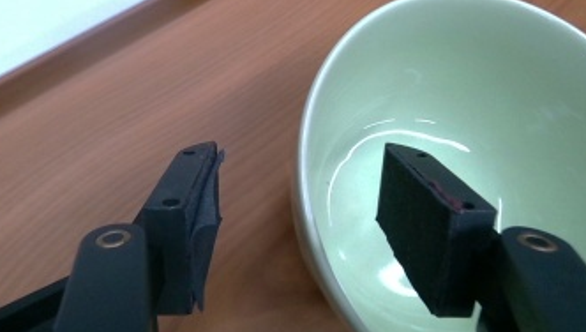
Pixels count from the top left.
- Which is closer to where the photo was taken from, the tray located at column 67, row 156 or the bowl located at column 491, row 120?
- the tray
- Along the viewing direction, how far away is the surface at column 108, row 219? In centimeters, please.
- 13.6 cm
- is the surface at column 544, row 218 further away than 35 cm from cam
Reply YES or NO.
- NO
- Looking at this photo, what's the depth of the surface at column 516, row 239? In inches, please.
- 2.8 in
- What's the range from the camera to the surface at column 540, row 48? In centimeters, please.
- 13.3 cm
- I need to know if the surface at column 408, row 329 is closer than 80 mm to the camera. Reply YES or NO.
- NO
